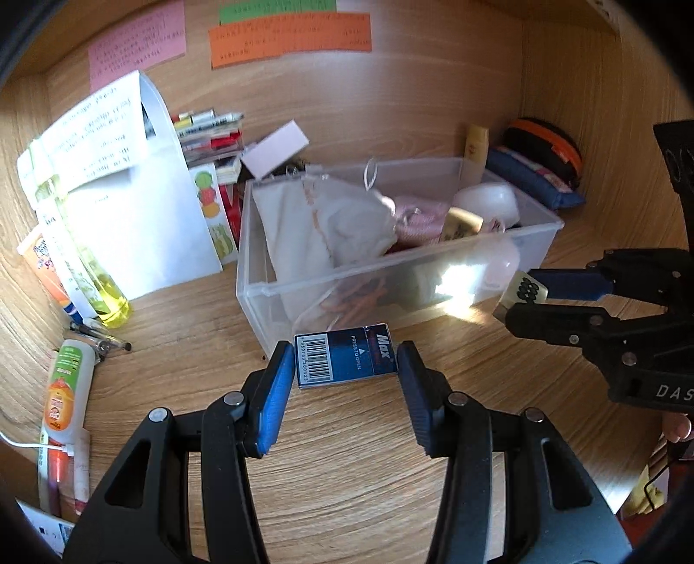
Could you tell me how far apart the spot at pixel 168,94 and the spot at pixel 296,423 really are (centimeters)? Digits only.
37.9
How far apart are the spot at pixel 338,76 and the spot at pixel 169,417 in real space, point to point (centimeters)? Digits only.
38.3
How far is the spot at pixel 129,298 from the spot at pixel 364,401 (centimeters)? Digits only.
28.0
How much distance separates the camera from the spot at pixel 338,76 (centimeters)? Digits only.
27.8
